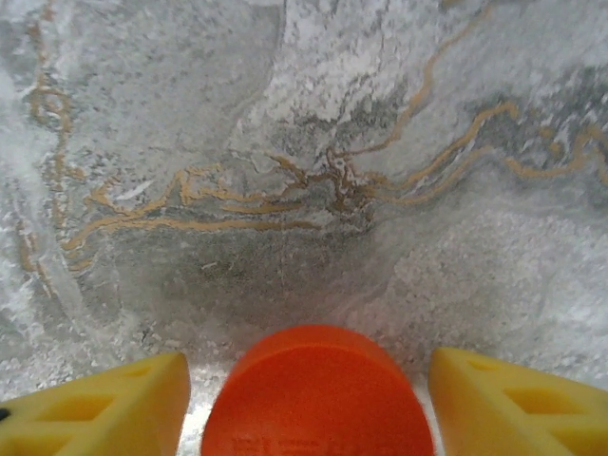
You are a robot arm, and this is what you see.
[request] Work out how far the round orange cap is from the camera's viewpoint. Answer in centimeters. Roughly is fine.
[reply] 8 centimetres
